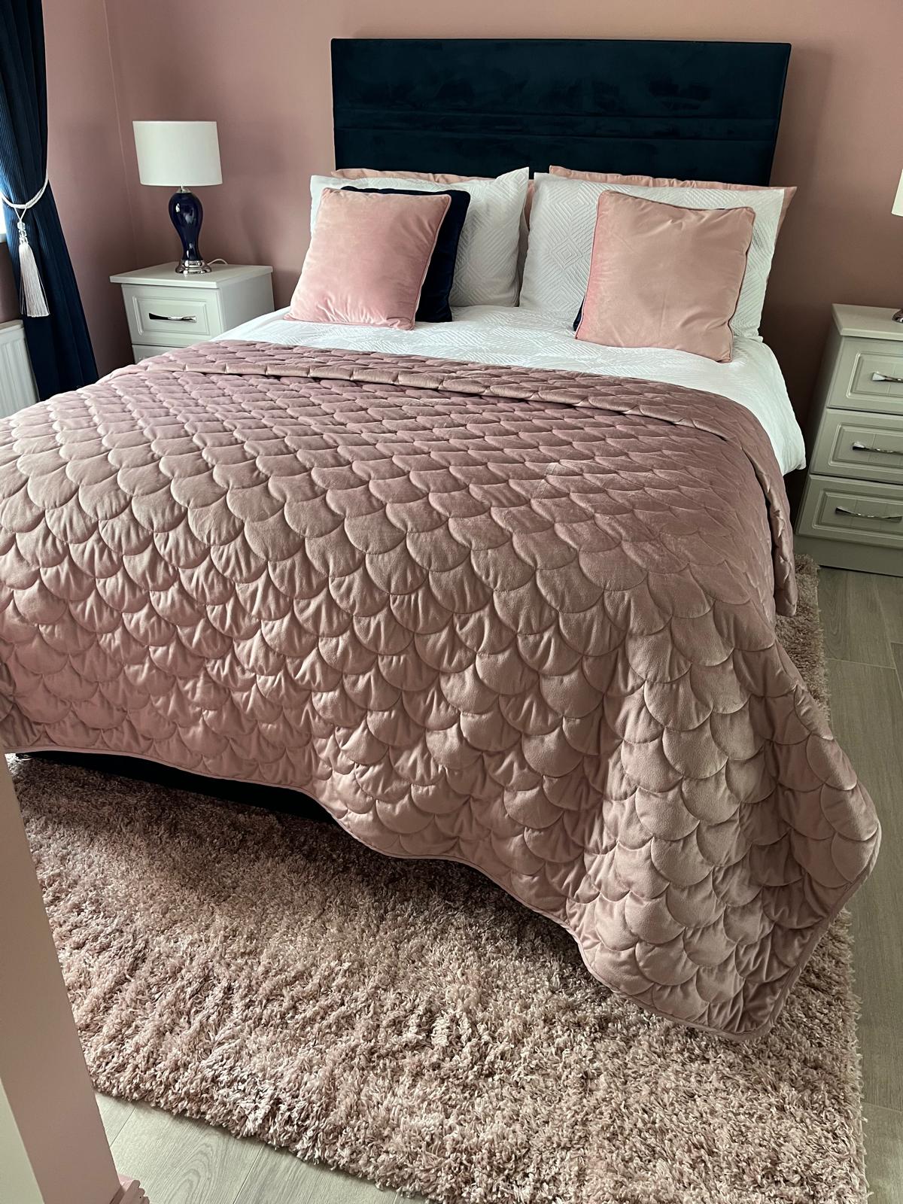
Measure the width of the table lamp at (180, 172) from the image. 24 cm
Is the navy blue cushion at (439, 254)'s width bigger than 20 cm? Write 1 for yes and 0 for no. 1
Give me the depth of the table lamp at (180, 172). 356 cm
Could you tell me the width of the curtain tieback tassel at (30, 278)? 6 cm
